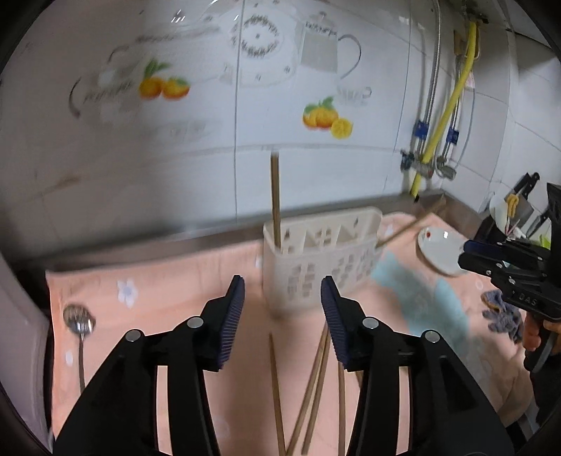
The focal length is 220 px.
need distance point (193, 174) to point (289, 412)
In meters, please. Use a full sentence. The distance from point (193, 174) to point (289, 412) is 0.340 meters.
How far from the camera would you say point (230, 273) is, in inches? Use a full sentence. Relative to the camera, point (230, 273) sits at a depth of 13.0 inches.
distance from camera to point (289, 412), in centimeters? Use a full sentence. Point (289, 412) appears at a camera distance of 19.5 centimeters.
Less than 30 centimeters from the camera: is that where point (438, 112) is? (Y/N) N
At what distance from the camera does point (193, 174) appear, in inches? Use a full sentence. The distance from the camera to point (193, 174) is 10.8 inches.
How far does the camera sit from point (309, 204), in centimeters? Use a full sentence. Point (309, 204) sits 38.6 centimeters from the camera.
